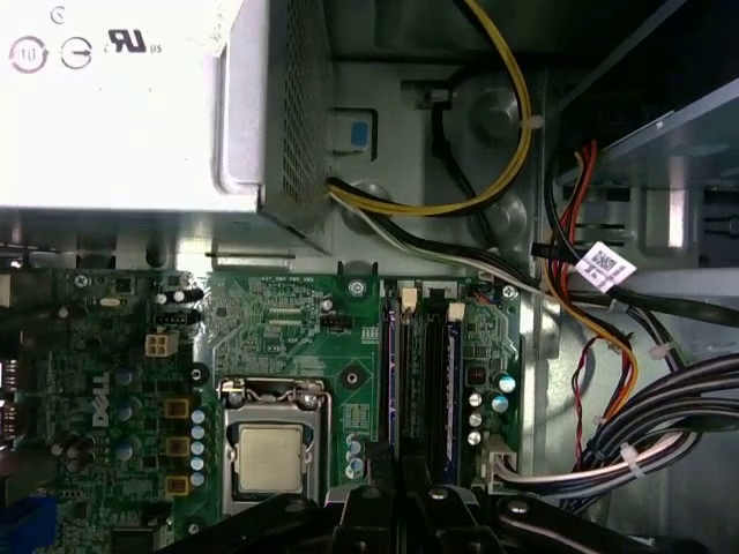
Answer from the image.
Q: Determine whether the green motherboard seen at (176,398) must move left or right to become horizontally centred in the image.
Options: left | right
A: right
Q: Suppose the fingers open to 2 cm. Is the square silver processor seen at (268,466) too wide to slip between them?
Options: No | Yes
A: Yes
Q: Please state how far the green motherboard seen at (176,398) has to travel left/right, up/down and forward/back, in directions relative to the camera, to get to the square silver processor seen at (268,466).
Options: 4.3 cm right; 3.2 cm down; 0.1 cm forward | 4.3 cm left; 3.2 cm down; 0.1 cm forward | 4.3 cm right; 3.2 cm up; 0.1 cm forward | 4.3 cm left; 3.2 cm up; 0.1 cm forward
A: 4.3 cm right; 3.2 cm down; 0.1 cm forward
